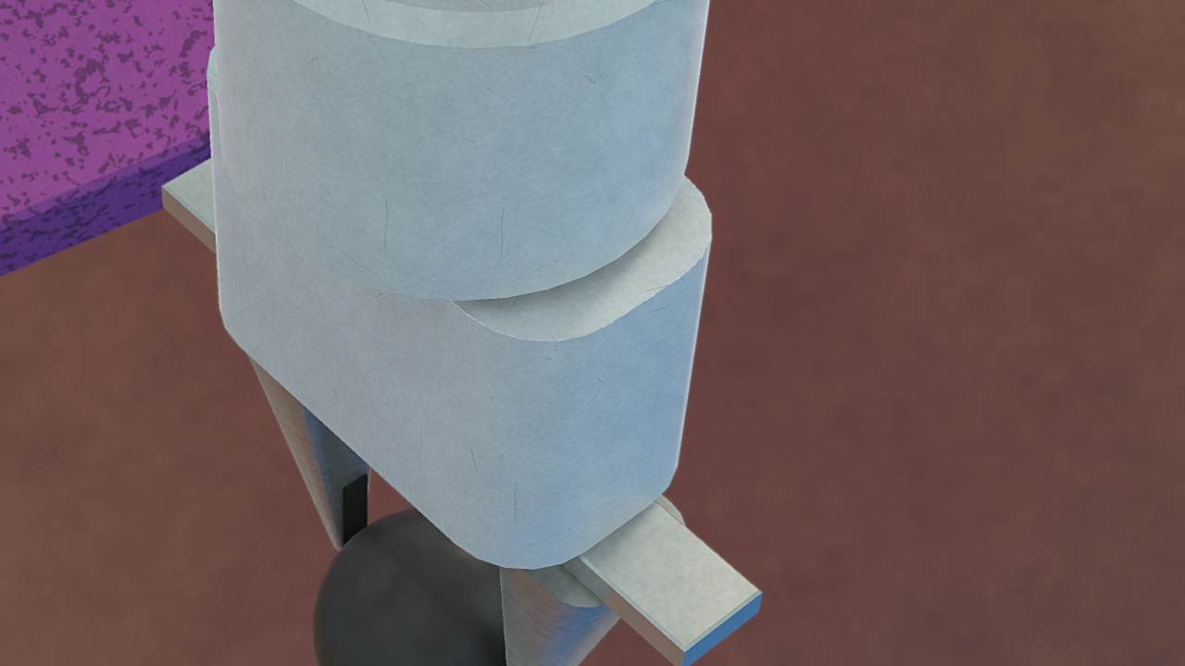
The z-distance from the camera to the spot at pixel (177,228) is 1.59 m.
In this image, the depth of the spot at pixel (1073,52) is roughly 1.63 m.
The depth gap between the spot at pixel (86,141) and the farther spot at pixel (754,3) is 0.94 m.
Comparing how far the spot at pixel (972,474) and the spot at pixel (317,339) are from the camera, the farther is the spot at pixel (972,474).
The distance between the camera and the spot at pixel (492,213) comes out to 0.34 m.
